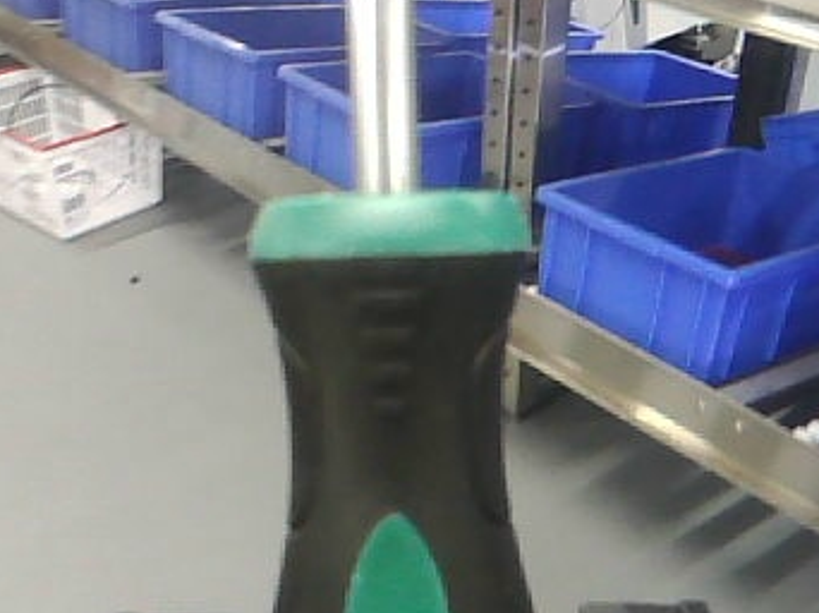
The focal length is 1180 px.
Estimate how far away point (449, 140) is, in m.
1.843
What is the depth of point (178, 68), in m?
2.279
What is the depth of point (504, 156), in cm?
176.7
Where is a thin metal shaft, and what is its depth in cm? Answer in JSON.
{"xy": [379, 17], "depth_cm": 22.1}
